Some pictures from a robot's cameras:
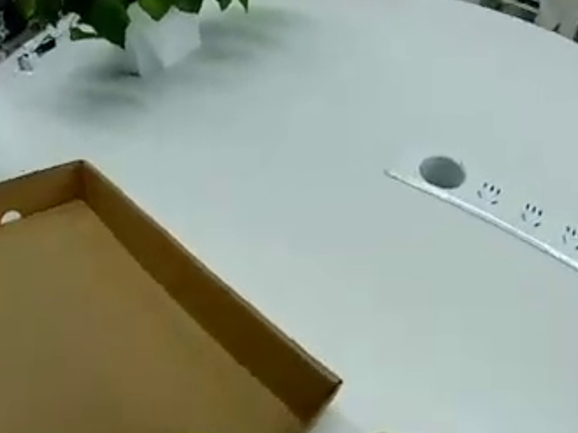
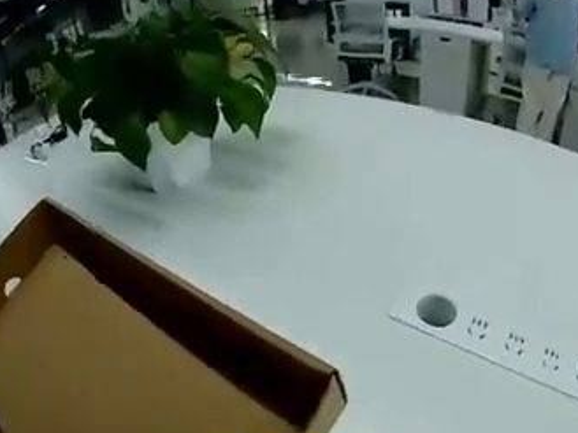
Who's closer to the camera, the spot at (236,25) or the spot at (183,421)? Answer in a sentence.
Of the spot at (236,25) and the spot at (183,421), the lower depth value goes to the spot at (183,421).

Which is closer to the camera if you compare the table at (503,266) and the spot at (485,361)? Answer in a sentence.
Weighing the table at (503,266) against the spot at (485,361) for camera distance, the nearer is the spot at (485,361).

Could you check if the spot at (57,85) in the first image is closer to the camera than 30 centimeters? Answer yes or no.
No.

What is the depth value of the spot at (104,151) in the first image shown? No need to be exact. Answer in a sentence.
In camera coordinates, the spot at (104,151) in the first image shown has a depth of 40 centimeters.

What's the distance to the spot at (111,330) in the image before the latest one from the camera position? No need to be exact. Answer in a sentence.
From the lens, the spot at (111,330) in the image before the latest one is about 20 centimeters away.

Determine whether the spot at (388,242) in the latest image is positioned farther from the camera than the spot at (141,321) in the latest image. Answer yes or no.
Yes.

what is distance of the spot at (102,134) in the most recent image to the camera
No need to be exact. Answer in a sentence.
Judging by eye, the spot at (102,134) in the most recent image is 49 centimeters from the camera.

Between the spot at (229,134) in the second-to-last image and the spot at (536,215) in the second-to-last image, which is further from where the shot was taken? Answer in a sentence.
Out of the spot at (536,215) in the second-to-last image and the spot at (229,134) in the second-to-last image, the one further from the camera is the spot at (229,134) in the second-to-last image.

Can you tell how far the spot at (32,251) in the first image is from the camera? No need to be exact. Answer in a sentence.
The spot at (32,251) in the first image lies at roughly 24 centimeters from the camera.

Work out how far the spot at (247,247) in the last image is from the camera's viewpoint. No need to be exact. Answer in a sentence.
The camera sees the spot at (247,247) in the last image at a depth of 44 centimeters.

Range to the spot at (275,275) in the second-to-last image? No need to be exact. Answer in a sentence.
The camera sees the spot at (275,275) in the second-to-last image at a depth of 26 centimeters.

